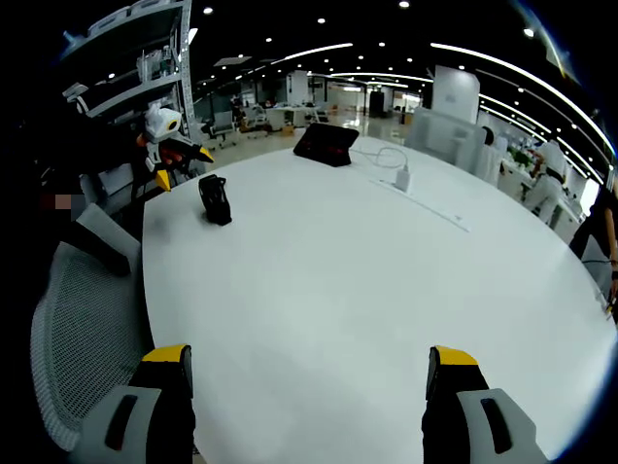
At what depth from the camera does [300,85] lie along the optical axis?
4681 mm

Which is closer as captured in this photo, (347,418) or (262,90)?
(347,418)

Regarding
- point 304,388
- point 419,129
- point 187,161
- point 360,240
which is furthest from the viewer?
point 419,129

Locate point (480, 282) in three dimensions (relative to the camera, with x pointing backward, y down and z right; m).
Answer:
(-0.245, 0.077, 0.283)

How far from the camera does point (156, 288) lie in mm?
262

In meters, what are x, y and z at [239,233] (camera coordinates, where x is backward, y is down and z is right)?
(-0.360, 0.002, -0.126)

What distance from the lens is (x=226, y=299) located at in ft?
0.819

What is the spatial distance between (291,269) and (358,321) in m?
0.118

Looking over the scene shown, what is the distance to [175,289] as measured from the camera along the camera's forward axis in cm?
26.1

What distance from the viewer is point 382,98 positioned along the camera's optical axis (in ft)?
14.852

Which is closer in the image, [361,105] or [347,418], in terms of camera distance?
[347,418]

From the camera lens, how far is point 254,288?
0.864 ft

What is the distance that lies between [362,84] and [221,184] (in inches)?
244.47

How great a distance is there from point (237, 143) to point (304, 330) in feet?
13.770

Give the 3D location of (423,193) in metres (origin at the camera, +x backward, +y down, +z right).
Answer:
(-0.474, -0.106, 0.297)

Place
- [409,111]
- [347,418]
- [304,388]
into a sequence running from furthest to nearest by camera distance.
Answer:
[409,111] → [304,388] → [347,418]

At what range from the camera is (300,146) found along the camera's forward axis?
727 millimetres

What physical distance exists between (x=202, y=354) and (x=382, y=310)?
0.224m

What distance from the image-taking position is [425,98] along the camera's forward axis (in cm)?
373.9

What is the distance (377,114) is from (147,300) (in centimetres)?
600.6

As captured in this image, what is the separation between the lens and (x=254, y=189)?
500mm

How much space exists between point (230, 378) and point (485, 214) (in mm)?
647

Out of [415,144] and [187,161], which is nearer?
[187,161]
